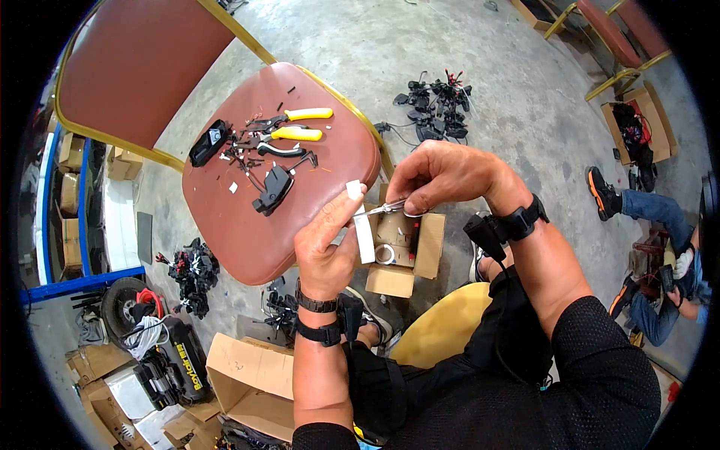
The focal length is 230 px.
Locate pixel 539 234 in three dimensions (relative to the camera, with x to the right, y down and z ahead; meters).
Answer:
(0.211, 0.007, 0.222)

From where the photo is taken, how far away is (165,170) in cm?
96.8

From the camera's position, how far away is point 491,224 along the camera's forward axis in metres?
0.263

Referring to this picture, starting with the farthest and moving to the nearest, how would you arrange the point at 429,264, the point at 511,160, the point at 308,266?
the point at 511,160, the point at 429,264, the point at 308,266

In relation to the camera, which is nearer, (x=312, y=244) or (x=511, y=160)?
(x=312, y=244)

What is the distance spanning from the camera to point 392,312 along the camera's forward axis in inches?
31.27

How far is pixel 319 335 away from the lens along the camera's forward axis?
0.284m

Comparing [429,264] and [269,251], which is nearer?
[269,251]

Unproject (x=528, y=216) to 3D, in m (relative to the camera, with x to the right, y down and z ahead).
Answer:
(0.192, -0.014, 0.224)

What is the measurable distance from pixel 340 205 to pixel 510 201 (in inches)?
7.72

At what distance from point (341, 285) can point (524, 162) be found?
852mm

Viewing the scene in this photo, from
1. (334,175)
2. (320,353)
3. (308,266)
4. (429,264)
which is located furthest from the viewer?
(429,264)

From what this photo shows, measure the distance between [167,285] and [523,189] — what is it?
1.695 metres

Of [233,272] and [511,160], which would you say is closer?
[233,272]

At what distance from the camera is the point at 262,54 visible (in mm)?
400

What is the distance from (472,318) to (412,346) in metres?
0.164

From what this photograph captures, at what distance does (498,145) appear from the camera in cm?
73.0

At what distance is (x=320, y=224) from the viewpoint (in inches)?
9.82

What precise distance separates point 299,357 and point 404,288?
43.2cm

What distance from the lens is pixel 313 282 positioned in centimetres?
26.4

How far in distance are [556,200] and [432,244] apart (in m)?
0.605

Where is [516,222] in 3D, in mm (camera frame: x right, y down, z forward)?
(180, -8, 234)

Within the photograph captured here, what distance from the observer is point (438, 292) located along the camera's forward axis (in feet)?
2.589
